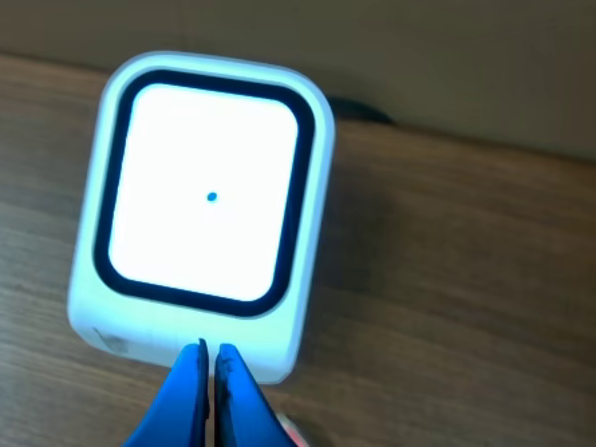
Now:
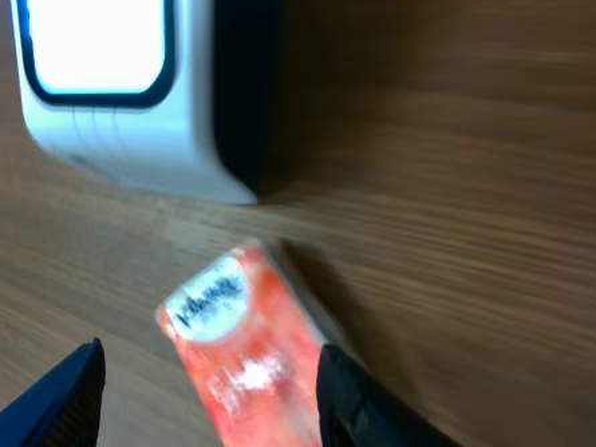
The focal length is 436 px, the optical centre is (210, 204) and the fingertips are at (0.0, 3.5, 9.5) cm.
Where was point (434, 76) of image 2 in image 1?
[393, 292]
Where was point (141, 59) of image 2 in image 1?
[248, 276]
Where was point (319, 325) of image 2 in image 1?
out of view
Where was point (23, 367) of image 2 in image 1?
out of view
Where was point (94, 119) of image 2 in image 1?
[178, 315]
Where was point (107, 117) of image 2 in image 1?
[197, 315]
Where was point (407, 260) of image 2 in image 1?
[384, 431]
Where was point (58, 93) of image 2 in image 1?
[133, 280]
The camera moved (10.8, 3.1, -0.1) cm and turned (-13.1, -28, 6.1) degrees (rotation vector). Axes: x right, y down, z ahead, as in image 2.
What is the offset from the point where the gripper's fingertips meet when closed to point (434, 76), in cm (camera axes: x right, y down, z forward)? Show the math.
Same point in image 1: (393, 292)
Lens distortion: small
With the camera's turn undone = (393, 292) rotated by (13.1, 28, -6.1) degrees = (743, 162)
Shift in x = 743 − 434 = 309 px
Pixels from centre = 743 − 210 = 533 px
Depth = (focal length × move right − pixels from centre × move ahead) ÷ shift = (436 × 10.8 − 533 × (-0.1)) ÷ 309 = (4708.8 − (-53.3)) ÷ 309 = 4762.1 ÷ 309 = 15.4 cm
Right of the camera = (x − centre x) × depth ÷ focal length = (434 − 210) × 15.4 ÷ 436 = 7.9 cm
Down from the camera = (y − centre y) × depth ÷ focal length = (76 − 204) × 15.4 ÷ 436 = -4.5 cm
Offset = (right, down, depth) − fingertips = (7.9, -4.5, 15.4) − (0.0, 3.5, 9.5) = (7.9, -8.0, 5.9) cm
Between the fingers? no
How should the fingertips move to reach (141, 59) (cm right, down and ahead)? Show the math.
Same point in image 1: (248, 276)
Lens distortion: small
With the camera's turn undone = (248, 276) rotated by (13.1, 28, -6.1) degrees = (495, 159)
Shift in x = 495 − 141 = 354 px
Pixels from centre = 495 − 210 = 285 px
Depth = (focal length × move right − pixels from centre × move ahead) ÷ shift = (436 × 10.8 − 285 × (-0.1)) ÷ 354 = (4708.8 − (-28.5)) ÷ 354 = 4737.3 ÷ 354 = 13.4 cm
Right of the camera = (x − centre x) × depth ÷ focal length = (141 − 210) × 13.4 ÷ 436 = -2.1 cm
Down from the camera = (y − centre y) × depth ÷ focal length = (59 − 204) × 13.4 ÷ 436 = -4.5 cm
Offset = (right, down, depth) − fingertips = (-2.1, -4.5, 13.4) − (0.0, 3.5, 9.5) = (-2.1, -8.0, 3.9) cm
Between the fingers? no
